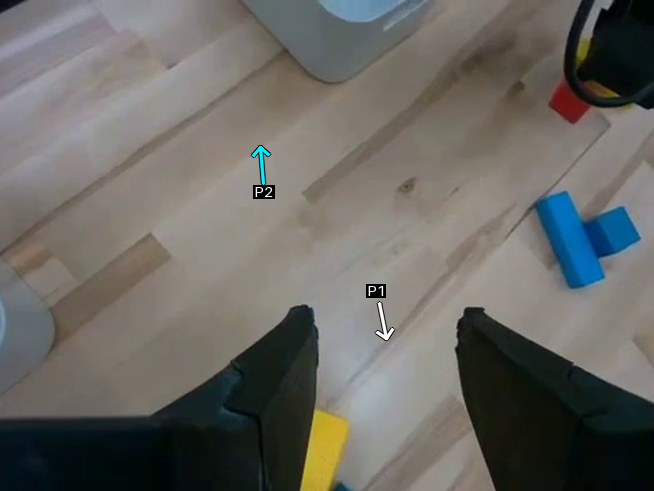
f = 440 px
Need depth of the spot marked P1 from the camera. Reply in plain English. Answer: In this image, the depth of the spot marked P1 is roughly 30.9 centimetres.
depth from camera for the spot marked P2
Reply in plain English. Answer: The distance between the lens and the spot marked P2 is 32.5 centimetres.
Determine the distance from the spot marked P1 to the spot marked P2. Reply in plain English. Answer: The direct distance between the spot marked P1 and the spot marked P2 works out to 16.4 centimetres.
